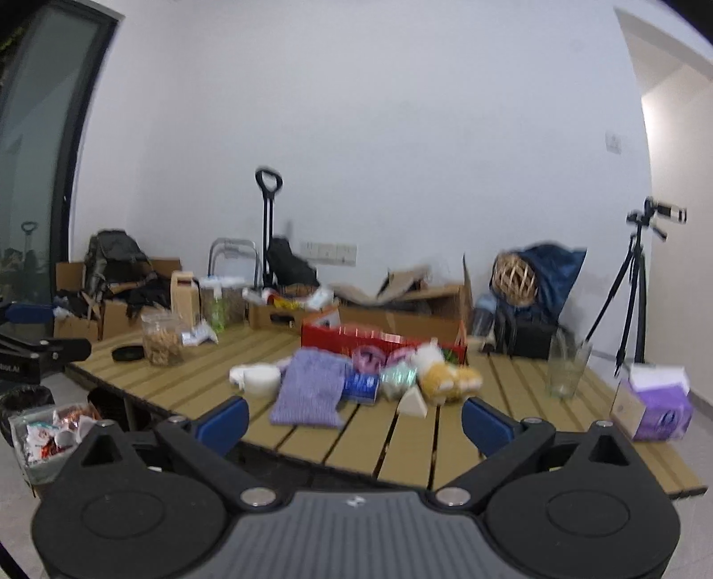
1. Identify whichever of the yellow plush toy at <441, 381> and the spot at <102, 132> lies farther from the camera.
the spot at <102, 132>
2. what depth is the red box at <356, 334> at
61.4 cm
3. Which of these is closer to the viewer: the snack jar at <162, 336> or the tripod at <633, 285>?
the snack jar
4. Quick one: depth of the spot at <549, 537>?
4.0 cm
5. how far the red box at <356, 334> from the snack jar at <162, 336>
36.6 cm
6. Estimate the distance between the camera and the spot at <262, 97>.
133.3 cm
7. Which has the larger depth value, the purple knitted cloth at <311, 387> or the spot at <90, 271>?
the spot at <90, 271>
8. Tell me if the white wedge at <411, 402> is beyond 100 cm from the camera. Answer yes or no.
no
